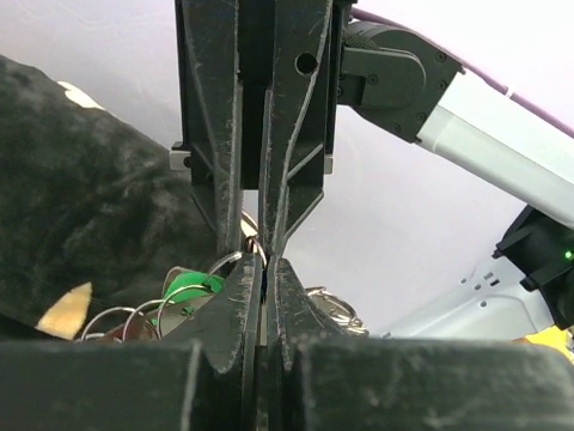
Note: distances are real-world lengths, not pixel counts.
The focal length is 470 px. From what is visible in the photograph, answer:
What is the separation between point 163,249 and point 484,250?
1.754 ft

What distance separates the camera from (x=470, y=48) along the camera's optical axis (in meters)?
0.625

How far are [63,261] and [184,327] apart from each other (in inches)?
13.24

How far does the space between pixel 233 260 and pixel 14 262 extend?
0.296 metres

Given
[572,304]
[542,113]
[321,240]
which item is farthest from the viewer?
[321,240]

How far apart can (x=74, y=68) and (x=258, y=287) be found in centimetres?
64.3

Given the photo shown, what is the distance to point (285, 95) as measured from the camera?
17.3 cm

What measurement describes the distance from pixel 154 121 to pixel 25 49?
201mm

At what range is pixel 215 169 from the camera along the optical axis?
163mm

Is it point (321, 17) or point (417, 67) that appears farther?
point (417, 67)

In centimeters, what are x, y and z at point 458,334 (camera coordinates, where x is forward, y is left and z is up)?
(39.1, -14.1, -9.8)

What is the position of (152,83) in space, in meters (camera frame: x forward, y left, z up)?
(0.650, 0.190, 0.186)

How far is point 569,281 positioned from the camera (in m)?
0.366

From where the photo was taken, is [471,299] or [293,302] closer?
[293,302]

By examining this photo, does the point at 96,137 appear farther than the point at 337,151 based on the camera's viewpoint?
No

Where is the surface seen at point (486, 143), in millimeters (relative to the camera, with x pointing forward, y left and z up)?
(314, -131, 48)

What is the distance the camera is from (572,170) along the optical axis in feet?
1.102

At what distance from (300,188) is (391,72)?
0.100 metres

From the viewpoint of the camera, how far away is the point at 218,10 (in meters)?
0.176

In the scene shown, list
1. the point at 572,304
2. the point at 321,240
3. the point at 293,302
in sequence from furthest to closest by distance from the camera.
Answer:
1. the point at 321,240
2. the point at 572,304
3. the point at 293,302

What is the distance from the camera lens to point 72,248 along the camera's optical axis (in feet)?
1.256

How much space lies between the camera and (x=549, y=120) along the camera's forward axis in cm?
33.8

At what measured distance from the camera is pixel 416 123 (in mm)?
294
